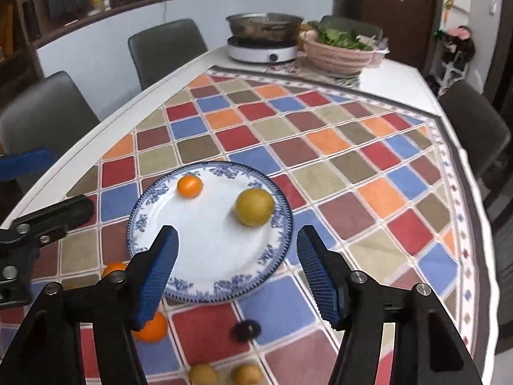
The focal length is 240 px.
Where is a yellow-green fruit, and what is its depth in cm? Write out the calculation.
Position in the image: (254, 207)
Edge pixels: (245, 225), (262, 189)
Size in the image = √((262 - 245)² + (225 - 189)²) = 40 px
Physical size ≈ 4.7 cm
Distance = focal length · physical size / size in the image = 240 · 4.7 / 40 = 28.2 cm
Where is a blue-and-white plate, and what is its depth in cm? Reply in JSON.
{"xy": [226, 258], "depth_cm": 26.9}
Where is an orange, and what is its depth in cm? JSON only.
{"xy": [155, 329], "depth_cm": 18.4}
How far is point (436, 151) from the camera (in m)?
0.394
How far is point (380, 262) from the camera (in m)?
0.247
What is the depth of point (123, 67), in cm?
104.3
